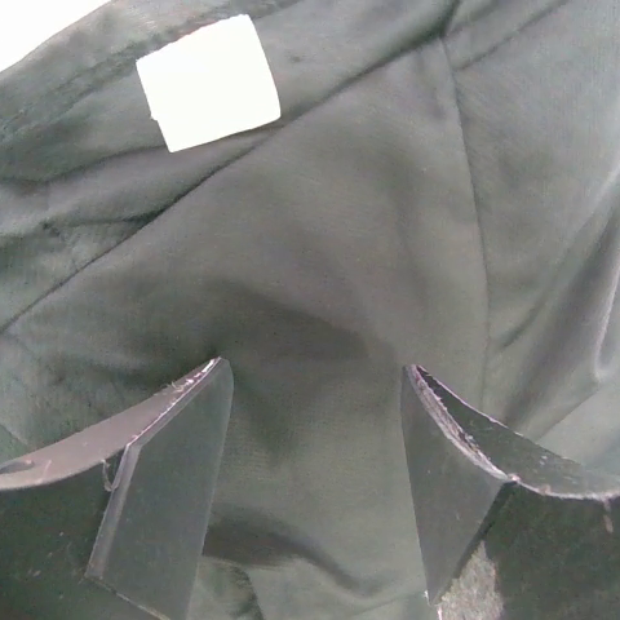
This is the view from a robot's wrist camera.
For the small white square label at (208, 84) to reach the location of the cloth at (426, 213), what distances along the camera's left/right, up/down and forward/back are needed? Answer: Right: 5.9 centimetres, down: 2.8 centimetres and forward: 2.4 centimetres
With an aperture of 5 centimetres, is the gripper too narrow for the small white square label? True or false? Answer: False
